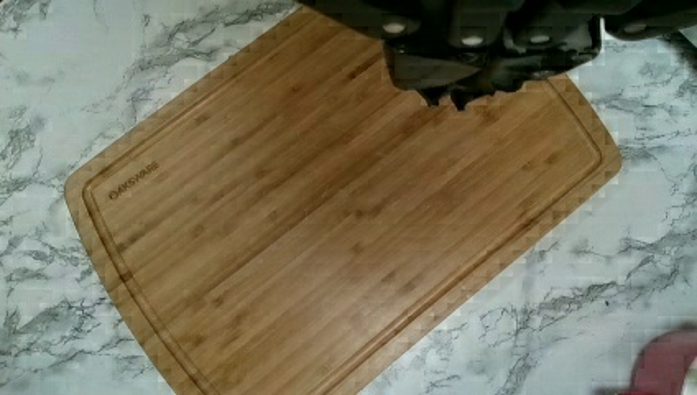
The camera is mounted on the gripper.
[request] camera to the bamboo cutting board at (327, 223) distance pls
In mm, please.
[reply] 425
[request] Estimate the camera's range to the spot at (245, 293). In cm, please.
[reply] 42
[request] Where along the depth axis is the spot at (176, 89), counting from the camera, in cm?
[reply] 48
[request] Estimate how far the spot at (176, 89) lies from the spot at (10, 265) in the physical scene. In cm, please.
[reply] 21
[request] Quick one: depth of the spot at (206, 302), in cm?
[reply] 42
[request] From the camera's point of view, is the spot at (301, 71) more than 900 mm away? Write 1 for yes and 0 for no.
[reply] 0
